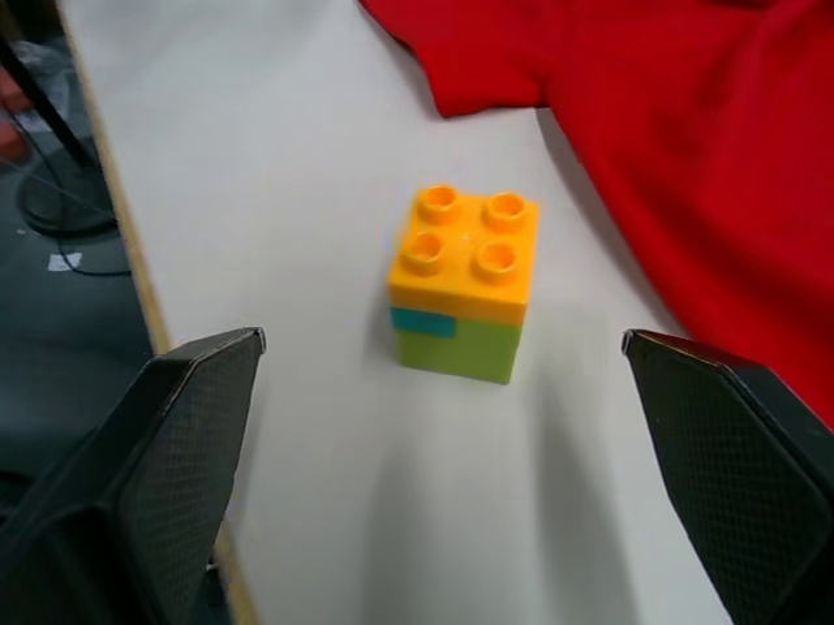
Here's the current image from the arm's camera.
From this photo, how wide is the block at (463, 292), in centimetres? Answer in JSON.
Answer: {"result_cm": 2.9}
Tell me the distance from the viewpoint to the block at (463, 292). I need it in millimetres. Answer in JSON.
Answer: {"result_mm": 110}
